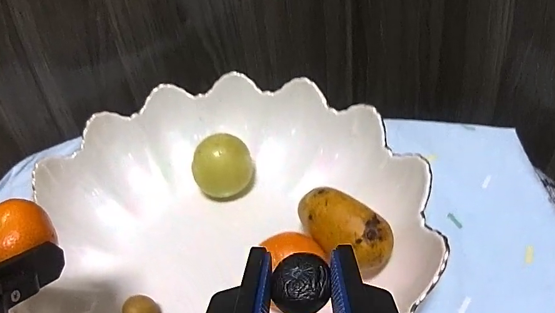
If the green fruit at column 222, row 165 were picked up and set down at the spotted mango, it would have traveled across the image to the right.
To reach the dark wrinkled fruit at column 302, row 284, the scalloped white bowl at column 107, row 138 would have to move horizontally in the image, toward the right.
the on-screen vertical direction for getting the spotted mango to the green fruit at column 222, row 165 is up
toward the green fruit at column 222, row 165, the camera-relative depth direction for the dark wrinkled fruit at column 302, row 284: farther
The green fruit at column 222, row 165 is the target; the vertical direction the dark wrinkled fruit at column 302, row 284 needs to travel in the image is up.
